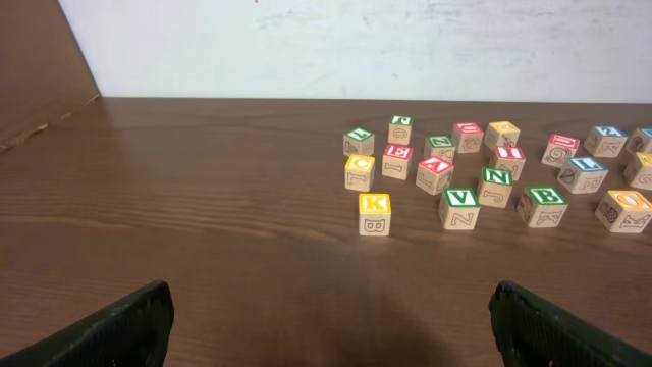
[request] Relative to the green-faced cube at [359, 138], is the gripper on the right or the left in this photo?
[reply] left
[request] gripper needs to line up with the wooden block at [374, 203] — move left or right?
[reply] right
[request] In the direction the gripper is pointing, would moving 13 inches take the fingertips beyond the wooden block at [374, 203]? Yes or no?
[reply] yes
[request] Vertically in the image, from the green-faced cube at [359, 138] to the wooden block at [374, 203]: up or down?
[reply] down
